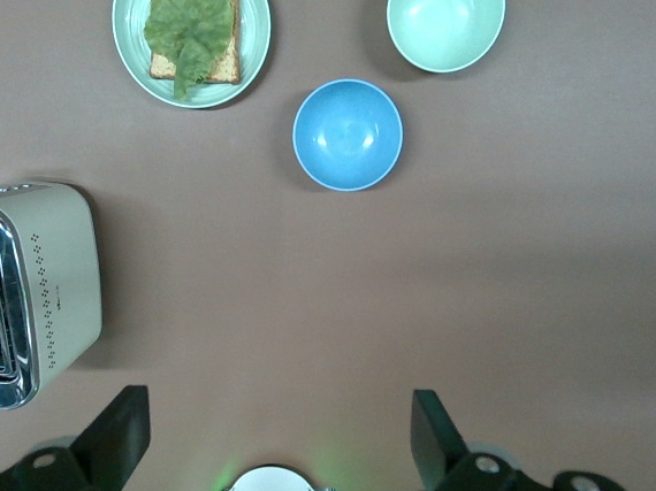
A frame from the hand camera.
- gap between jaw tips and the toaster?
- 43.8 centimetres
